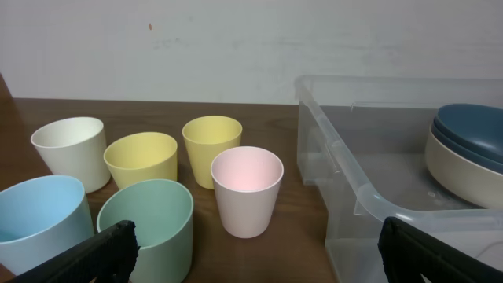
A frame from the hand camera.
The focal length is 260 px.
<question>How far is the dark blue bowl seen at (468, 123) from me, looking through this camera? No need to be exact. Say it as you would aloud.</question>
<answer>three hundred thirty millimetres</answer>
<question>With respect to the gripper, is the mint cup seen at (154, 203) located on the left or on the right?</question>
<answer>left</answer>
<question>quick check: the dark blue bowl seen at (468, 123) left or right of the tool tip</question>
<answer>right</answer>
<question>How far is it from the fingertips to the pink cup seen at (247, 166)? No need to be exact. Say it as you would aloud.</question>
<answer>two hundred nine millimetres</answer>
